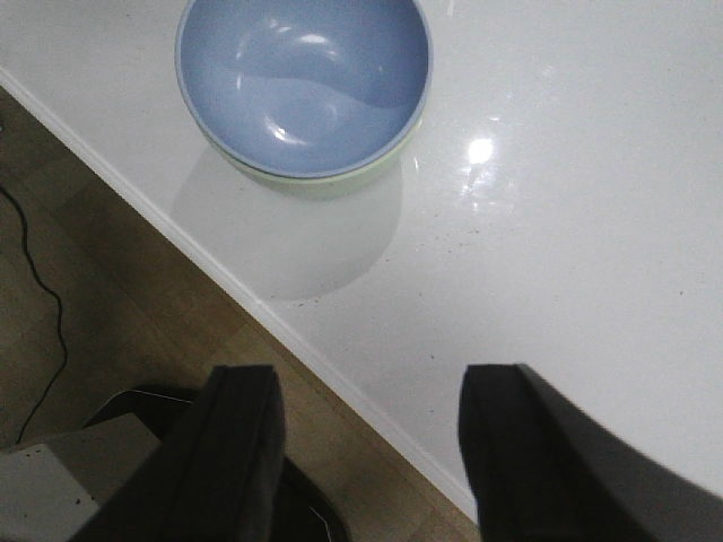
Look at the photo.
**Question:** how far is it point x=138, y=430 to point x=320, y=191
I need it in cm. Roughly is fine. Return JSON.
**Answer:** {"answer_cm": 71}

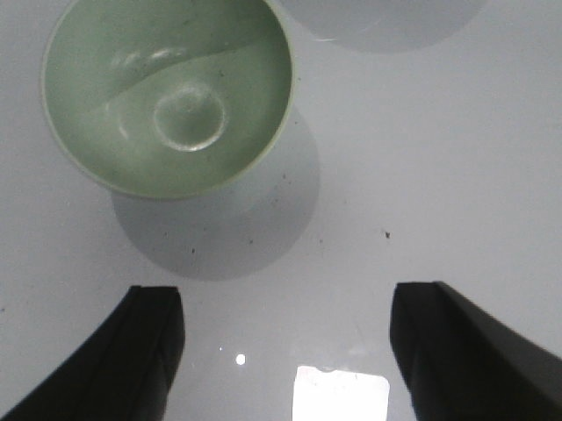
**Question:** how far is it point x=256, y=203 to point x=177, y=84
I need it in cm. Roughly is fine. Return JSON.
**Answer:** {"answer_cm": 10}

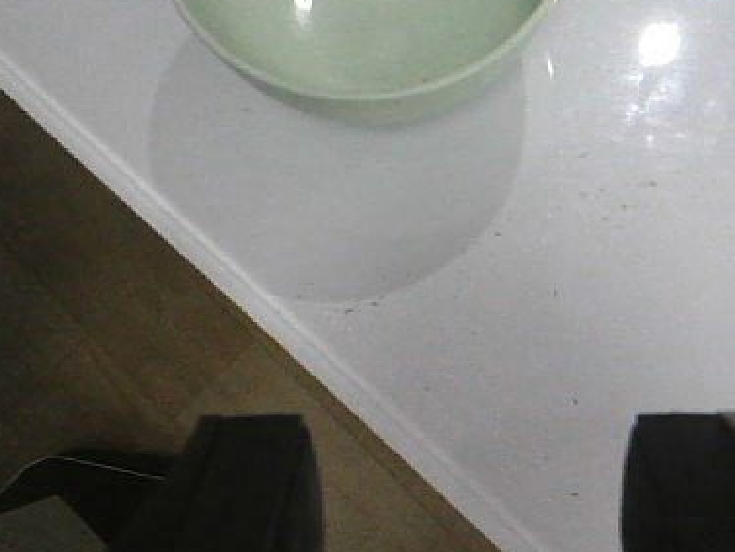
**Question:** how far is it point x=679, y=387 to point x=663, y=541
I need it in cm. Roughly is fine. Return JSON.
**Answer:** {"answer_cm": 23}

